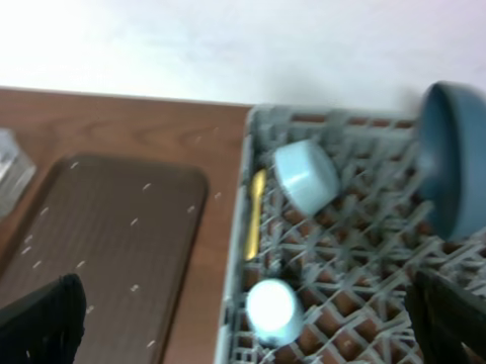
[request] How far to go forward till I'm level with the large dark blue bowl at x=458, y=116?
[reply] 28 centimeters in the pointing direction.
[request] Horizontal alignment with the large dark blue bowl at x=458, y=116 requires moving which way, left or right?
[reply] That's right.
